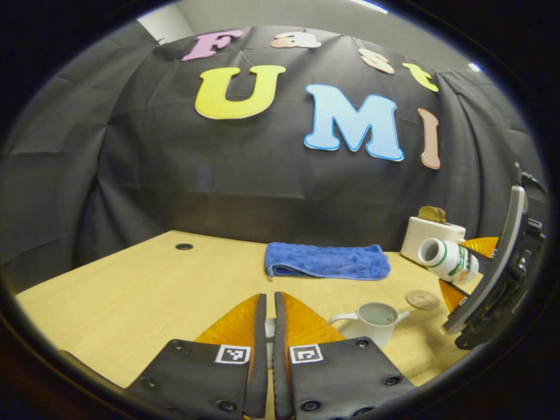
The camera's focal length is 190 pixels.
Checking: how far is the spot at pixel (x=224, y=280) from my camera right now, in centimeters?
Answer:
Maybe 38.8 cm.
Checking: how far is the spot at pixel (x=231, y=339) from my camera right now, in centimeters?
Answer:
Maybe 7.1 cm.
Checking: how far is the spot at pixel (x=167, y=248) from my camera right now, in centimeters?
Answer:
Maybe 51.9 cm.
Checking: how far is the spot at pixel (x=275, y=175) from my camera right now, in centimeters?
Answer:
Maybe 65.1 cm.
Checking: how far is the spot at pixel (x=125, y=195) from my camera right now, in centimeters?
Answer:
Maybe 60.7 cm.
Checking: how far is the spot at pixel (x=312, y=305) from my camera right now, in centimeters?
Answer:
Maybe 32.4 cm.
